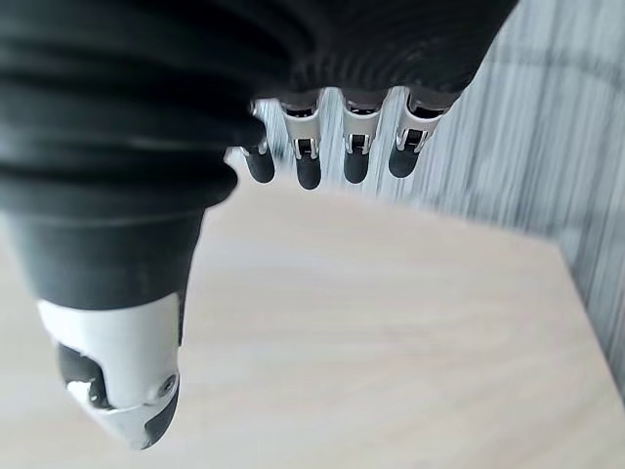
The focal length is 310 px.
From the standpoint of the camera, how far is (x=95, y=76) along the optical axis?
40 millimetres

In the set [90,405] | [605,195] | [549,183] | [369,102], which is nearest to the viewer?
[90,405]

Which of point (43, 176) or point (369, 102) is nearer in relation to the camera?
point (43, 176)

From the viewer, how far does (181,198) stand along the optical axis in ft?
0.176

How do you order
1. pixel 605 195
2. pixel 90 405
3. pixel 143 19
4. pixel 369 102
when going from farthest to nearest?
pixel 605 195, pixel 369 102, pixel 90 405, pixel 143 19

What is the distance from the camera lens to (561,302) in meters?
0.527

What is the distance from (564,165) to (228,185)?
2.566 ft

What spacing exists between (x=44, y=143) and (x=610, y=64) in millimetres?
854

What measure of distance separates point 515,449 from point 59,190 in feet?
1.461

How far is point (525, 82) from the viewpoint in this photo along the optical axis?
0.668 m

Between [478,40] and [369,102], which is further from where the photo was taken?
[369,102]

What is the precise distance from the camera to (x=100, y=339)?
59 millimetres

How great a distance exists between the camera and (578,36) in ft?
1.931

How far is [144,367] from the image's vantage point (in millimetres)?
67

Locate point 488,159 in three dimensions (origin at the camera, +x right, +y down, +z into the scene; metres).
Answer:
(0.452, -0.212, 0.727)

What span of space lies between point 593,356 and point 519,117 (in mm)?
501

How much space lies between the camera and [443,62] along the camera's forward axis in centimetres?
7.5

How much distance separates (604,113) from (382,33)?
76.2 cm

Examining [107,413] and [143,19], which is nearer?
[143,19]

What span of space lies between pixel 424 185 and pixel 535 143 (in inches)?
10.43

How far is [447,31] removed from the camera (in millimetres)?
65

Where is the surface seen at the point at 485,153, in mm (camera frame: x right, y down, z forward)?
(449, -228, 732)

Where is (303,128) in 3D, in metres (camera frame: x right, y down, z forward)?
(0.003, -0.064, 0.161)
